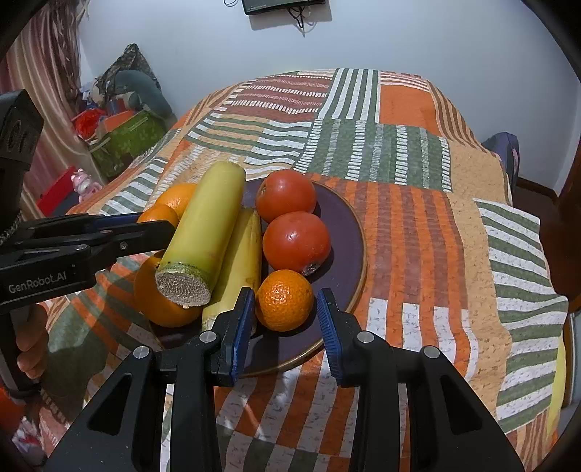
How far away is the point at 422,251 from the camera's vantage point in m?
0.15

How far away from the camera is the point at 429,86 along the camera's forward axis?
0.35m

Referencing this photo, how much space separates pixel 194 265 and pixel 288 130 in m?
0.30

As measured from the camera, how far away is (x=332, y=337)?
0.08m

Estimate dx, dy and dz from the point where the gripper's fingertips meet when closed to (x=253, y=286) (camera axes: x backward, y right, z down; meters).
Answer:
(-0.013, -0.021, -0.007)

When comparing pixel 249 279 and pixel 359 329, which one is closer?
pixel 359 329

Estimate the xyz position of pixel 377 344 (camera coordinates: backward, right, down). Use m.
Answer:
(-0.070, 0.033, 0.037)

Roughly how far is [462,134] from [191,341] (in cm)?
50.5

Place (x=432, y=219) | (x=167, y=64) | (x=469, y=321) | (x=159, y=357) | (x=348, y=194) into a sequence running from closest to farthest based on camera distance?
(x=159, y=357), (x=469, y=321), (x=432, y=219), (x=348, y=194), (x=167, y=64)

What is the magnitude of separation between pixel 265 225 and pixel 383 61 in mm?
1167

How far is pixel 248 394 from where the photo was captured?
0.364ft

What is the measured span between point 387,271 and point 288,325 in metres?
0.08

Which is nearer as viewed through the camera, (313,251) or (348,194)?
(313,251)

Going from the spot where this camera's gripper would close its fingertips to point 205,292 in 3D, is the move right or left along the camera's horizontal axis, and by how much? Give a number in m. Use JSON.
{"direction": "left", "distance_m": 0.045}

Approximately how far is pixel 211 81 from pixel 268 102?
106.6cm

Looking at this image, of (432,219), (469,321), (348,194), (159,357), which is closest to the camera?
(159,357)

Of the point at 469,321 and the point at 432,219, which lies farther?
the point at 432,219

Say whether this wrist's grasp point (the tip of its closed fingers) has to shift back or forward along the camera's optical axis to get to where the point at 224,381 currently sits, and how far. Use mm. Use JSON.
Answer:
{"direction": "back", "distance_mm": 65}

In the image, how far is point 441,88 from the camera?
75.0 centimetres

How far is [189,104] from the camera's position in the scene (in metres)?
1.20

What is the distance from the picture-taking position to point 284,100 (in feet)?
1.23

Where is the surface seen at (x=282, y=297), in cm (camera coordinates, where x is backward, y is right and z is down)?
(-12.0, -0.1, 3.1)

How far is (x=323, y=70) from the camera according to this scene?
424 millimetres

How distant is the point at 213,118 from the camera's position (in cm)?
35.5

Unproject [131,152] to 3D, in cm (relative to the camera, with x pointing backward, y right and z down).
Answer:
(-111.3, -97.2, -56.3)

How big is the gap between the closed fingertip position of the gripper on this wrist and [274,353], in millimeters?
32

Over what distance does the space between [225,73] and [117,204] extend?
1164 millimetres
